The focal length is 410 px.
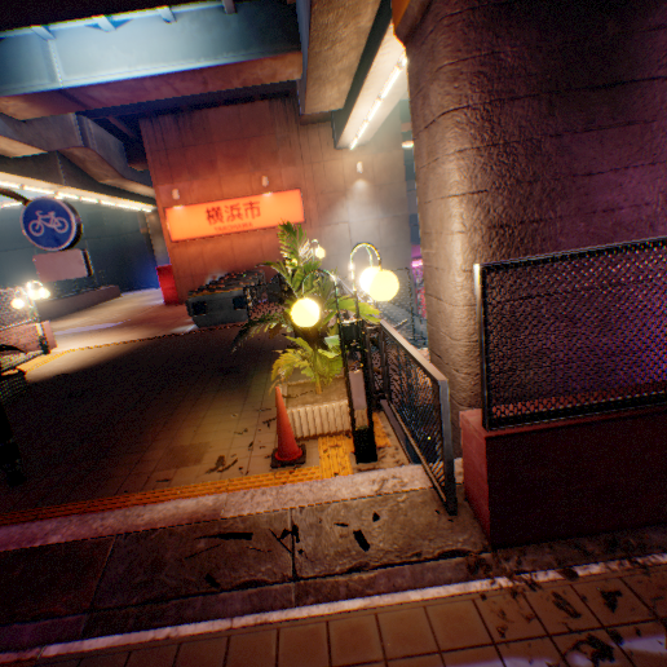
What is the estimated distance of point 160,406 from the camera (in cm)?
689

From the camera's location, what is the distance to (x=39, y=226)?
4.24 m

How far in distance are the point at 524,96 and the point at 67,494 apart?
6377 mm

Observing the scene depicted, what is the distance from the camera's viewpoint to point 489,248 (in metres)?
4.44

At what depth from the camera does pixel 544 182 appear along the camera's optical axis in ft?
14.2

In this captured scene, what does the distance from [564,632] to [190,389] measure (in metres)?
6.47

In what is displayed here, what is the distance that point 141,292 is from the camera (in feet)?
107

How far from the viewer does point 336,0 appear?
8.29 m

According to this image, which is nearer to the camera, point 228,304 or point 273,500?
point 273,500

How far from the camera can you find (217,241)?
20.6m

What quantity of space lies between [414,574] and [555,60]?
476 cm

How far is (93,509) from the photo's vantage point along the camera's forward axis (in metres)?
4.14

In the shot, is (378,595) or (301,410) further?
(301,410)

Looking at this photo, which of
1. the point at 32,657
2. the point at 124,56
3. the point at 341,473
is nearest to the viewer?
the point at 32,657

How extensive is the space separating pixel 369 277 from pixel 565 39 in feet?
9.39

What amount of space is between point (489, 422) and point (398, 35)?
4.60m

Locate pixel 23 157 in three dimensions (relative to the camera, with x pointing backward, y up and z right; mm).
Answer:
(-15694, 6877, -12144)

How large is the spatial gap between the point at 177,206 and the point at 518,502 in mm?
20613

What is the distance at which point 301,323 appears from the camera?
3979 millimetres

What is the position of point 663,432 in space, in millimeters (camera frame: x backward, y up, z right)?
(-3172, -737, 2426)

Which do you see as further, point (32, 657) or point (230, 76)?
point (230, 76)

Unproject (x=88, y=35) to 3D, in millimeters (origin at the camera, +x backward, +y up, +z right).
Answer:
(-11733, 8577, -7095)

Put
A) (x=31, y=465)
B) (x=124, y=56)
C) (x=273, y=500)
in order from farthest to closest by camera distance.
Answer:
(x=124, y=56) → (x=31, y=465) → (x=273, y=500)
